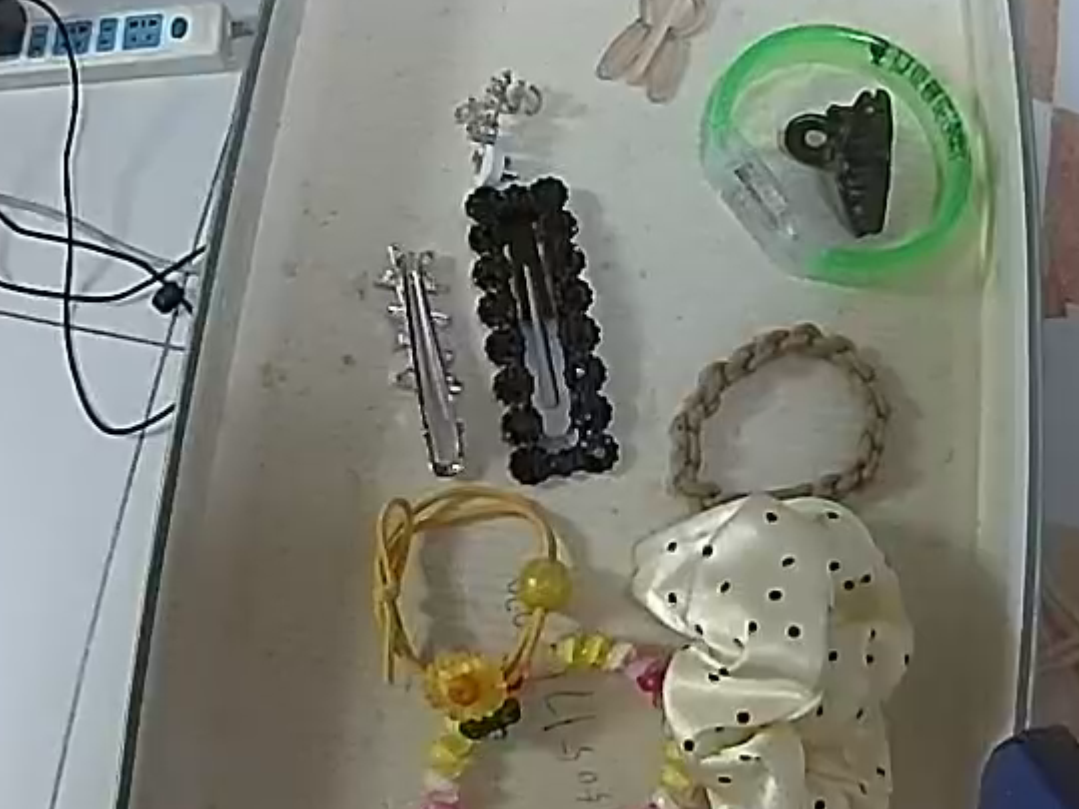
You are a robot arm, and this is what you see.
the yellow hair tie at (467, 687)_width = 4.6 cm
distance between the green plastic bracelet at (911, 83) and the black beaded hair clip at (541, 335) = 13.3 cm
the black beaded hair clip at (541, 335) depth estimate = 31.5 cm
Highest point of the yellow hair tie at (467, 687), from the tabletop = 2.1 cm
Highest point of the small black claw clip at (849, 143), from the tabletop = 2.1 cm
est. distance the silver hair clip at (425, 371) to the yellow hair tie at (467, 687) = 8.4 cm
